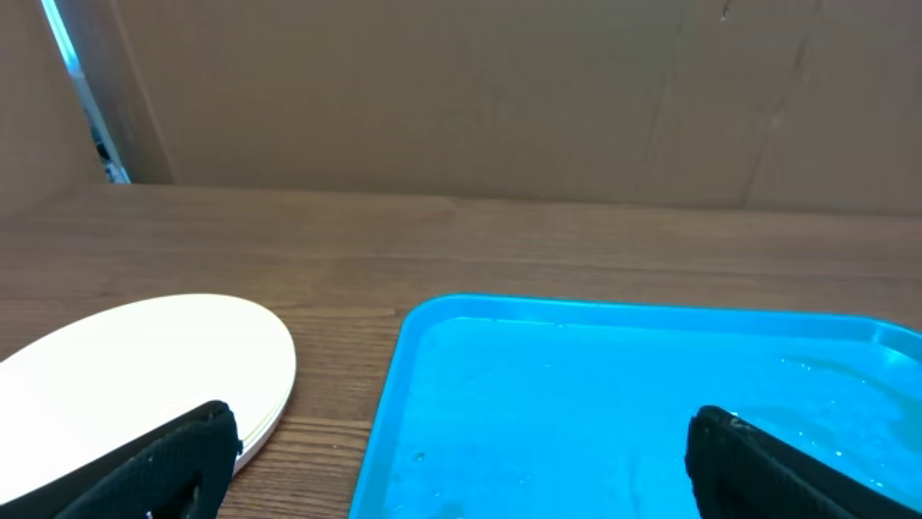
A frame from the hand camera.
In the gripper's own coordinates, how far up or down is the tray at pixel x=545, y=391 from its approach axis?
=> Move 0.150 metres down.
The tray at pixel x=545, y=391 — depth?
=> I'd say 0.321 metres.
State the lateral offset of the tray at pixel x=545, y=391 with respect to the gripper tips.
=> That's 0.056 metres right.
